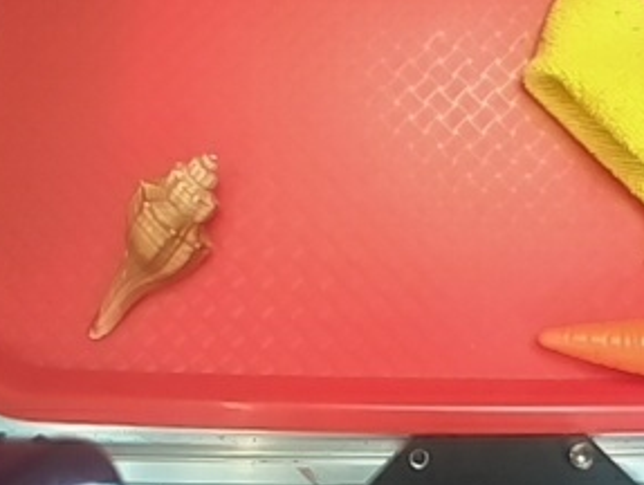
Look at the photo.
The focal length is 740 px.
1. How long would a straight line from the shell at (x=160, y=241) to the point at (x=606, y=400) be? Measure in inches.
7.3 in.
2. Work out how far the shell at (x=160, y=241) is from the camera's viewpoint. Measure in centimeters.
29.5 cm.
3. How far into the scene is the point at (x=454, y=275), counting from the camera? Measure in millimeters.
305 mm.
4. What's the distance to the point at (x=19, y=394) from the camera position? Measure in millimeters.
308 mm.
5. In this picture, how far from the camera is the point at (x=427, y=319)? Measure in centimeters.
30.6 cm.
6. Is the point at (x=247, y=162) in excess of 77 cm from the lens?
No.
